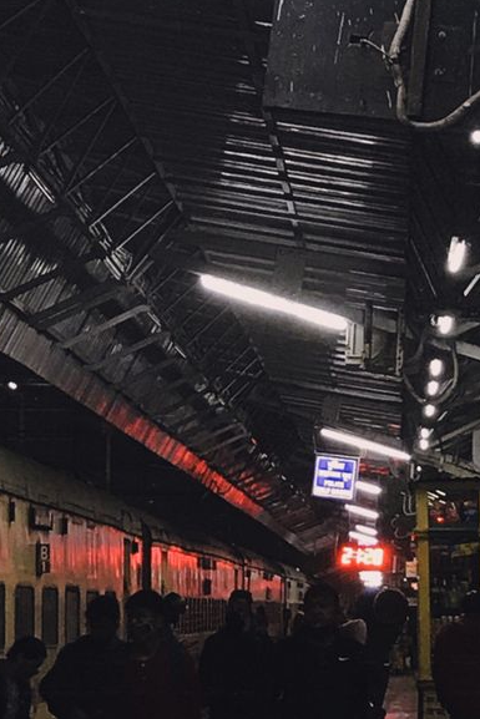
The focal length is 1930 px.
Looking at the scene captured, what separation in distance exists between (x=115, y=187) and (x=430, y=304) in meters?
3.14

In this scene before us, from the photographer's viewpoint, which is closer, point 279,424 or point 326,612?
point 326,612

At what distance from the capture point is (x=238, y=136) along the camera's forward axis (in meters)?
14.2

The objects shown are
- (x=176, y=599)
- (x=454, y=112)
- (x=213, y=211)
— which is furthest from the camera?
(x=213, y=211)

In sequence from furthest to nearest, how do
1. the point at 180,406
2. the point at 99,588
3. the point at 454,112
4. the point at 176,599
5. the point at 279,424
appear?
the point at 279,424
the point at 180,406
the point at 99,588
the point at 176,599
the point at 454,112

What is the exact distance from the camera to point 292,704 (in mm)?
10779

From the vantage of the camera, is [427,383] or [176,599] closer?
[176,599]

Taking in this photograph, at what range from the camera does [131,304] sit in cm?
2155

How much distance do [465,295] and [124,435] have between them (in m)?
12.7

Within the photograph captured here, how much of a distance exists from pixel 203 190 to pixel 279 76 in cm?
723

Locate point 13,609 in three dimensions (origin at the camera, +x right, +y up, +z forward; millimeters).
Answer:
(-2057, -2273, 17416)

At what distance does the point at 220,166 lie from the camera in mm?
15408

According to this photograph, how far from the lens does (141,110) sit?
14.7 metres

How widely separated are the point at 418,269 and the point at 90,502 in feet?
24.0

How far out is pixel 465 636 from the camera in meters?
14.4

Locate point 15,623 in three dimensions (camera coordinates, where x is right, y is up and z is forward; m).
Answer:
(-2.05, -2.41, 17.54)

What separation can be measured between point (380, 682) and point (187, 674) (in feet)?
19.3

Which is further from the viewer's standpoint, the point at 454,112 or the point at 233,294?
the point at 233,294

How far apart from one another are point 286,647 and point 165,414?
60.1 ft

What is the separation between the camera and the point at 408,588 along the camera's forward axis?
192 ft

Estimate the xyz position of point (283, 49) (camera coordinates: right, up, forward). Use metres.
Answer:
(0.21, 1.49, 9.28)

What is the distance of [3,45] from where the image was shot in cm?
1446

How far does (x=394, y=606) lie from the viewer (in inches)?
698
